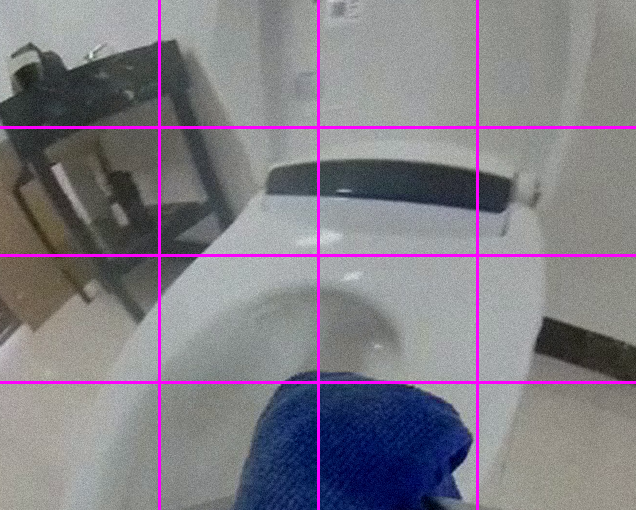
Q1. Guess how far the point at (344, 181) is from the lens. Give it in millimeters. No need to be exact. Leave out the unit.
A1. 412

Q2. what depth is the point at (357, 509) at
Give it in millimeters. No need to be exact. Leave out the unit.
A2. 59

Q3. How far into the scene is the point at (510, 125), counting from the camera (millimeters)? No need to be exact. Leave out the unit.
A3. 349

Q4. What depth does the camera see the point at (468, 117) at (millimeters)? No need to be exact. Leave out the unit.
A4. 377

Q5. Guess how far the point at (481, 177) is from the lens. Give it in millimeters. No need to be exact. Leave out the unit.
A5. 338

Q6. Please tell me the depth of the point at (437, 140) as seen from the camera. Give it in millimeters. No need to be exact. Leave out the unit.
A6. 415

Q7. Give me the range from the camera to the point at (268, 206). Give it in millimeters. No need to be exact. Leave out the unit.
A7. 468

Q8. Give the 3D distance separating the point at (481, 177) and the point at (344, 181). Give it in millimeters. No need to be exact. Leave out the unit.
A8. 177

